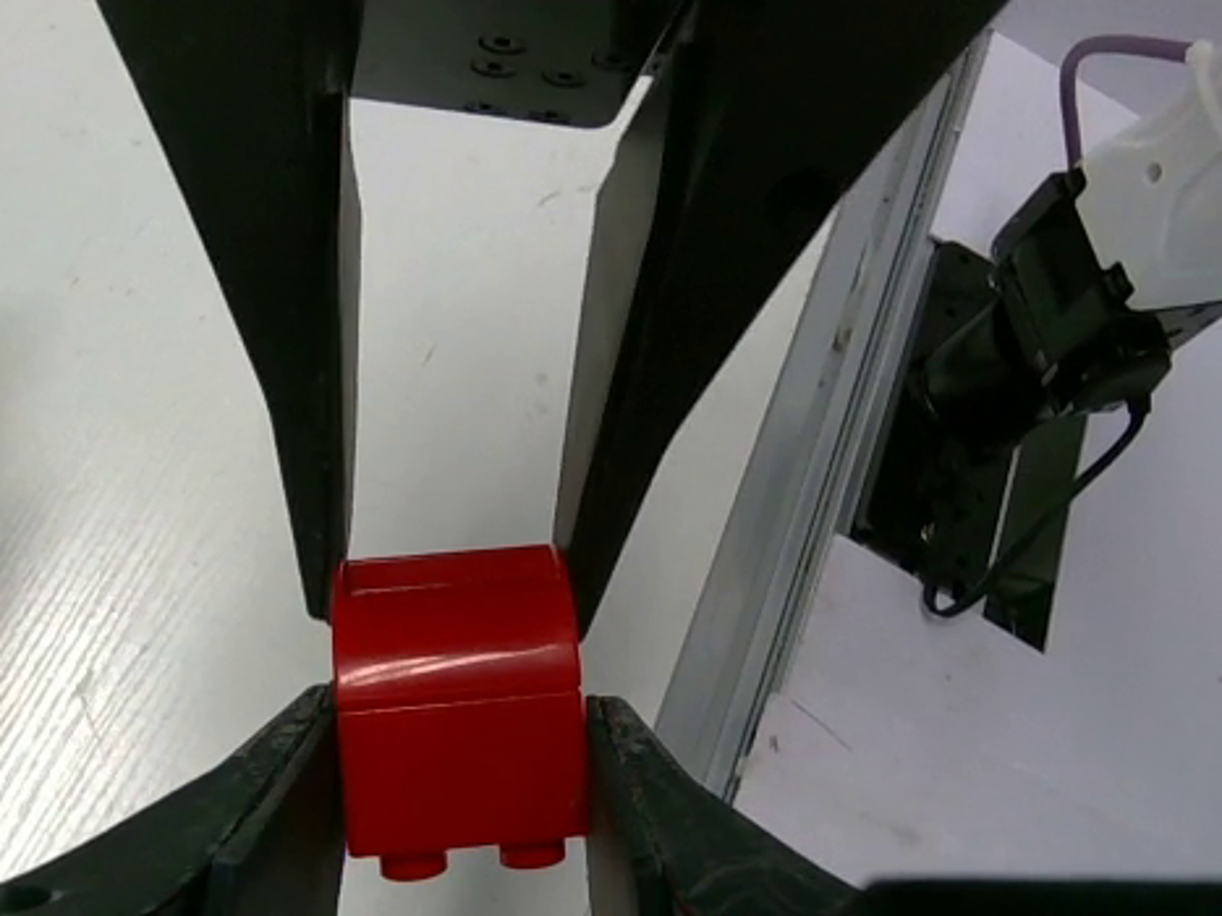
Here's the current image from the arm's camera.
the red lego at (x=459, y=697), width
A: 3.2 centimeters
B: 2.0 centimeters
C: 1.2 centimeters
A
